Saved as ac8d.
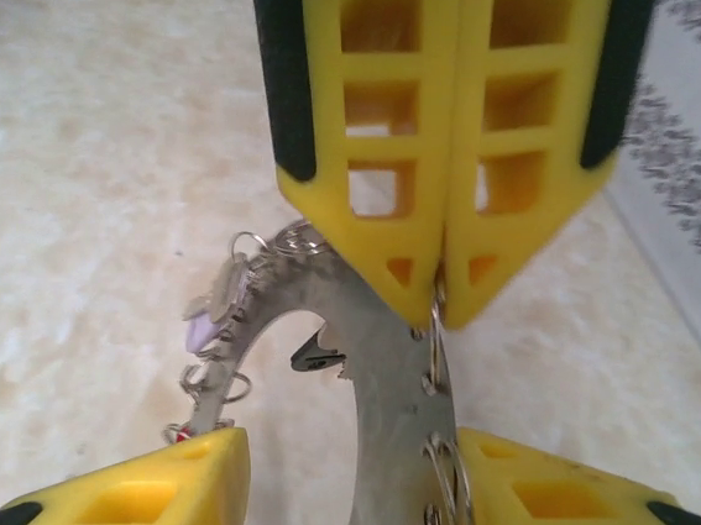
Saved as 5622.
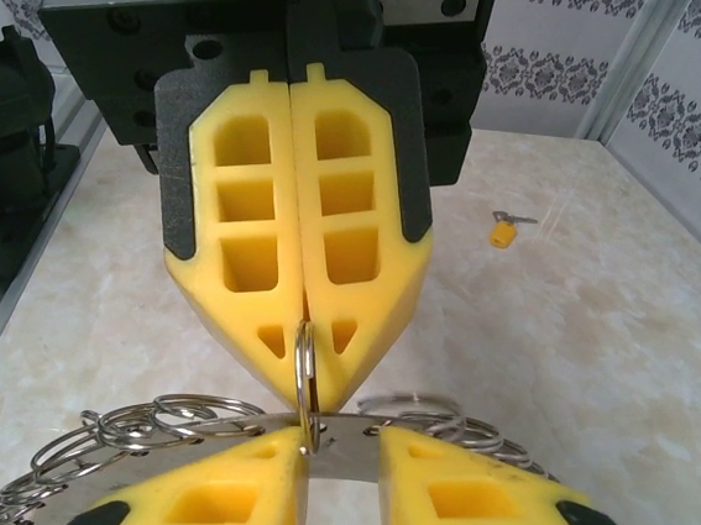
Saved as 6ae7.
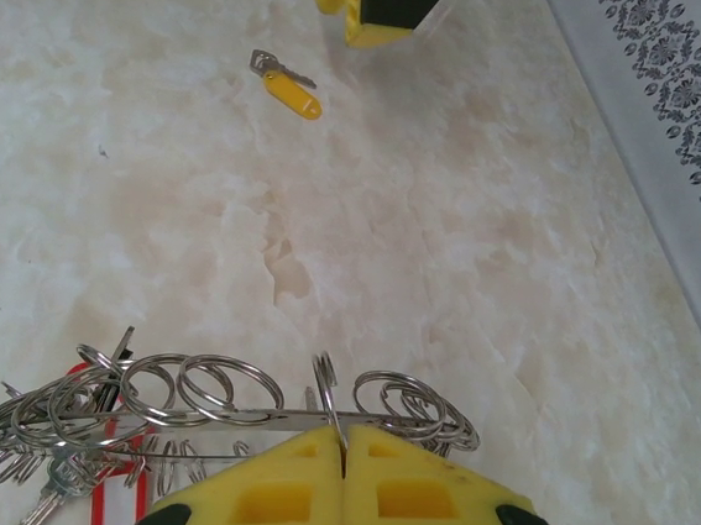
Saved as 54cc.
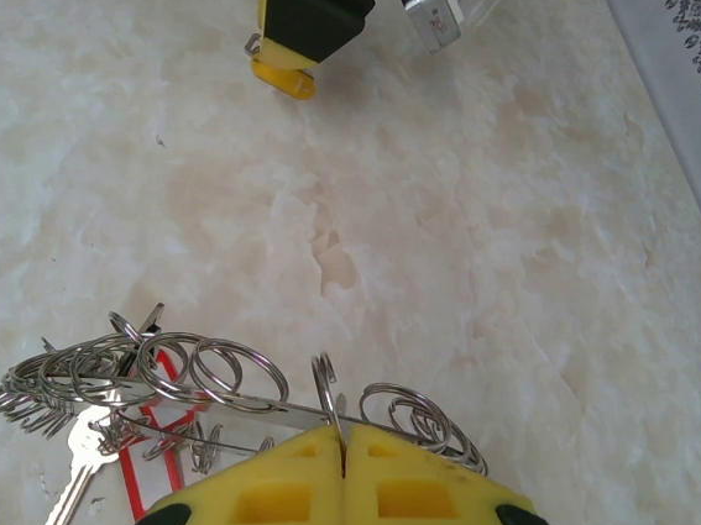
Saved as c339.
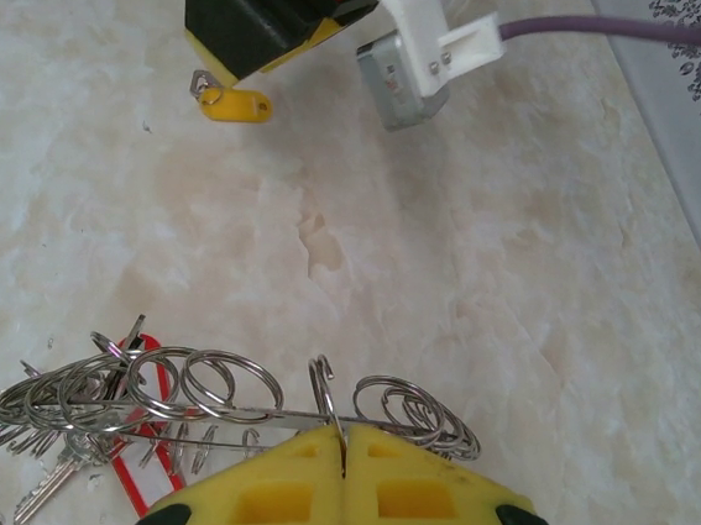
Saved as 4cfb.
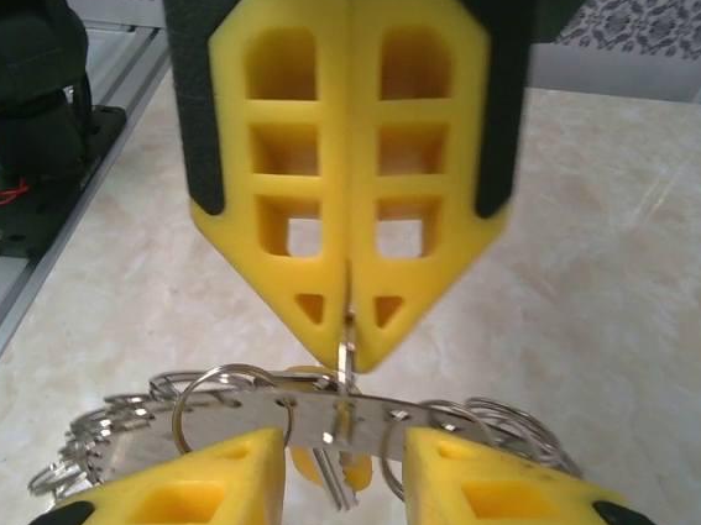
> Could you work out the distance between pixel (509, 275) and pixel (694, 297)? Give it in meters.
About 0.149m
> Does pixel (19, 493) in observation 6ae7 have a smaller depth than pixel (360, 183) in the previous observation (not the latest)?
Yes
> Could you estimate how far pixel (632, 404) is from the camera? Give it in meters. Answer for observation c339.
About 0.380m
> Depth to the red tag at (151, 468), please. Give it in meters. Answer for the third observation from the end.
About 0.223m
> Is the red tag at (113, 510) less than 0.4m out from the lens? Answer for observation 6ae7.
Yes
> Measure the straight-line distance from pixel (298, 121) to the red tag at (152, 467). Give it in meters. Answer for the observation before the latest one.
About 0.236m
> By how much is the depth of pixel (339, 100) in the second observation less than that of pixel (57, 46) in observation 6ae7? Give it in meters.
0.198m
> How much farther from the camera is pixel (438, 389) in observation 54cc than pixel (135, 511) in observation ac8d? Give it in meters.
0.229m
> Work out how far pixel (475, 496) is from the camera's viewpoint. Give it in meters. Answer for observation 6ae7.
About 0.065m
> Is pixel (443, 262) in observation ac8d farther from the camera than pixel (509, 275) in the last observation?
No
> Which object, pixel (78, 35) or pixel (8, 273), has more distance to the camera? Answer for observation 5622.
Pixel (8, 273)
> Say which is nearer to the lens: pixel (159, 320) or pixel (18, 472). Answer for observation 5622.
Pixel (18, 472)
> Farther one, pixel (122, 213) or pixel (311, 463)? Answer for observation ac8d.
Pixel (122, 213)
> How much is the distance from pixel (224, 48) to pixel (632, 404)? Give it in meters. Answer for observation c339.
About 0.383m
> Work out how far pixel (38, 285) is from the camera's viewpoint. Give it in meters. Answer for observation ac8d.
About 0.282m
